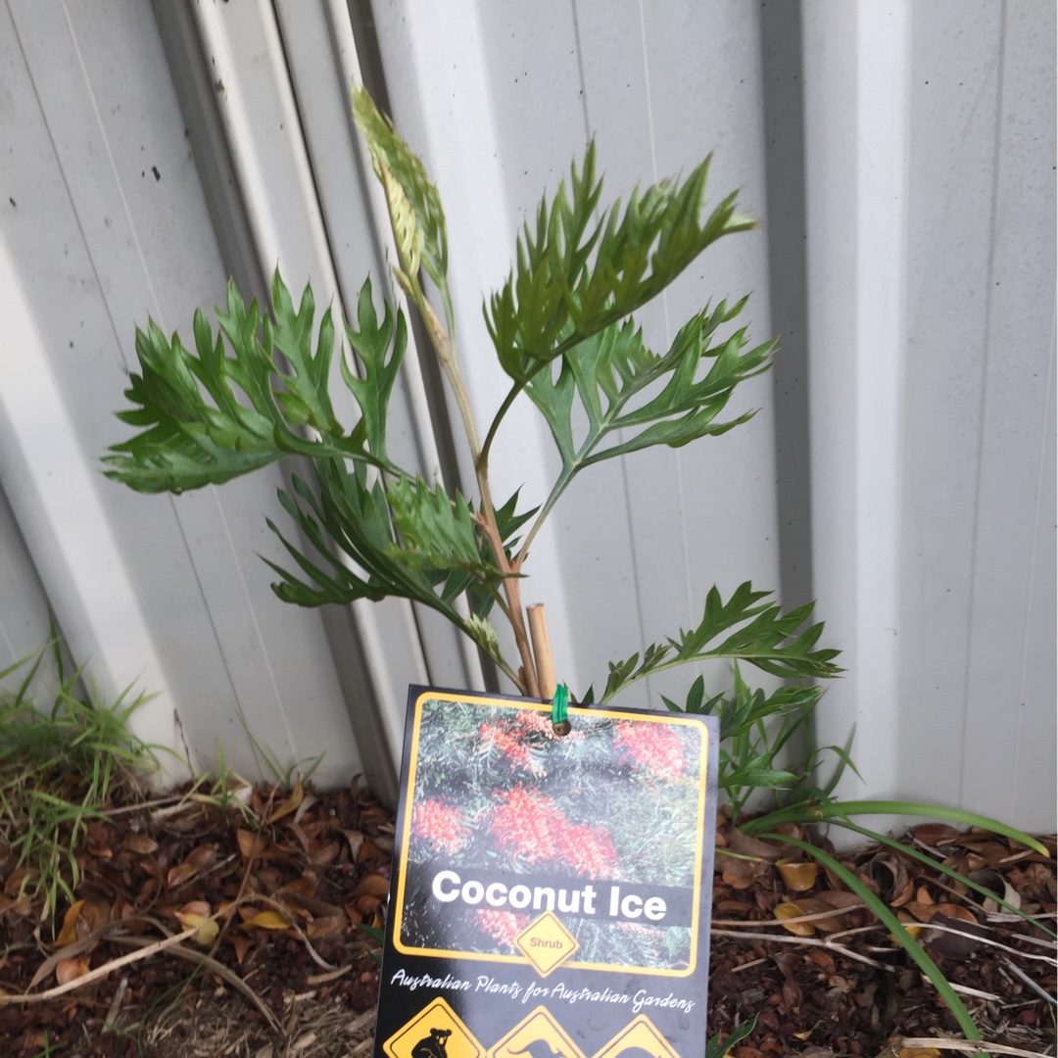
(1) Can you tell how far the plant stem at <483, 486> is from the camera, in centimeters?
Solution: The plant stem at <483, 486> sits about 39.8 cm away.
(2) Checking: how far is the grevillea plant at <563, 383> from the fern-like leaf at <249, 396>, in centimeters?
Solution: About 10.9 cm, straight-line.
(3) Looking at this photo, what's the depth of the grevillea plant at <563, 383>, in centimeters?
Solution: Roughly 43.1 cm from the viewpoint.
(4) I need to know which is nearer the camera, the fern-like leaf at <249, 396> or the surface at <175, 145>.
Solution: The fern-like leaf at <249, 396> is closer.
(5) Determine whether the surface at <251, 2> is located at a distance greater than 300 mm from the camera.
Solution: Yes
